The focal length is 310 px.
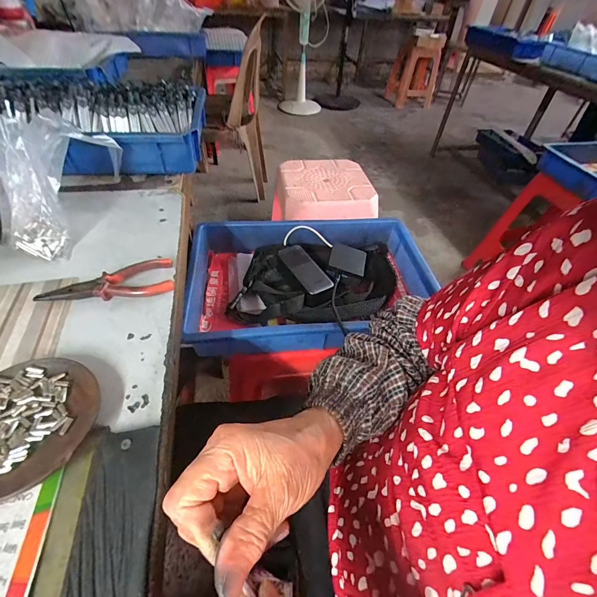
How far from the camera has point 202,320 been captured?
0.554 meters

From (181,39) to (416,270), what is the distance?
133.1 cm

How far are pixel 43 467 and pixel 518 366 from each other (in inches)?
13.37

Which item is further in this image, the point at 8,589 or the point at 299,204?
the point at 299,204

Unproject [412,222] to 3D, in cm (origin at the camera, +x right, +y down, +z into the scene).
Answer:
(63.3, -42.4, 172.0)

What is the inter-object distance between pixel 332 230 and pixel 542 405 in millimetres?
540

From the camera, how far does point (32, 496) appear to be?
0.753 ft

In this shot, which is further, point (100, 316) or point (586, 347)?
point (100, 316)

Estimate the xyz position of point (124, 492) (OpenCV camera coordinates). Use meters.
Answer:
(-0.129, 0.143, 0.229)

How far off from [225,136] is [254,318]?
50.58 inches

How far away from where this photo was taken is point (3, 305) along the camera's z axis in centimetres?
34.8

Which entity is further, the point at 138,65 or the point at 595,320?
the point at 138,65

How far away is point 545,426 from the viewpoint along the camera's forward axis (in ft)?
0.586

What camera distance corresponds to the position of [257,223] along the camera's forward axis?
0.643m

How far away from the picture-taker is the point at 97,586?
0.195m

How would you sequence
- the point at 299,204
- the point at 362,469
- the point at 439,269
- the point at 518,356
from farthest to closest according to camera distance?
the point at 439,269, the point at 299,204, the point at 362,469, the point at 518,356

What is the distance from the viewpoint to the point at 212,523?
0.169 m

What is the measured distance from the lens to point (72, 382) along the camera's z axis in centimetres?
28.4

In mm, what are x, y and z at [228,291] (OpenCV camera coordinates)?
(-138, -14, 611)

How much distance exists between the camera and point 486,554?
17.9cm

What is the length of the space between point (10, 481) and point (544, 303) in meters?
0.382

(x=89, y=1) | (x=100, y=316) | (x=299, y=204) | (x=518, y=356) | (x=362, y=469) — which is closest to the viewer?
(x=518, y=356)

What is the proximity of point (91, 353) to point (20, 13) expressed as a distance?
144.0 centimetres
